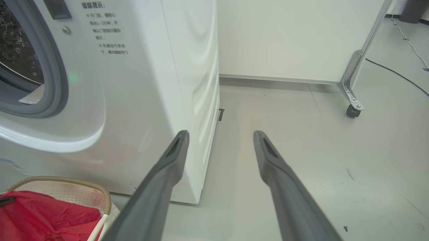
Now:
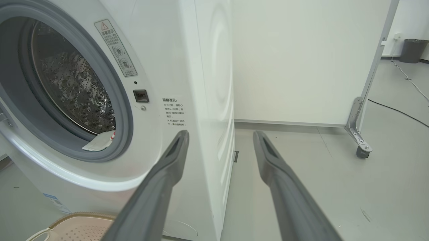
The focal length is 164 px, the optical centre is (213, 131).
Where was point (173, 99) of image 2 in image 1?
[99, 4]
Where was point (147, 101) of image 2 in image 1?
[68, 16]
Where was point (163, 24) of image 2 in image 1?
out of view
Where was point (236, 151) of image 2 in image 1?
[221, 109]
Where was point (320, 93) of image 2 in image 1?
[317, 43]
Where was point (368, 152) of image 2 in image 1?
[359, 111]
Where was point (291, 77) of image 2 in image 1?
[287, 21]
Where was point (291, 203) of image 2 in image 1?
on the gripper
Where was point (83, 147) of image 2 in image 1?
[20, 99]
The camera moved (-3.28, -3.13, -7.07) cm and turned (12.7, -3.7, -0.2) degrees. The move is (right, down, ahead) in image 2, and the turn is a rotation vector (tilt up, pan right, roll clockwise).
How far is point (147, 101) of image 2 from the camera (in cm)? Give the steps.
Match in image 1: (68, 16)
Lens distortion: too large to triangulate
Depth by eye ≈ 26.8 cm
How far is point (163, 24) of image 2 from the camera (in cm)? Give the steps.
Match in image 1: out of view, so can't triangulate
Depth by eye ≈ 19.2 cm
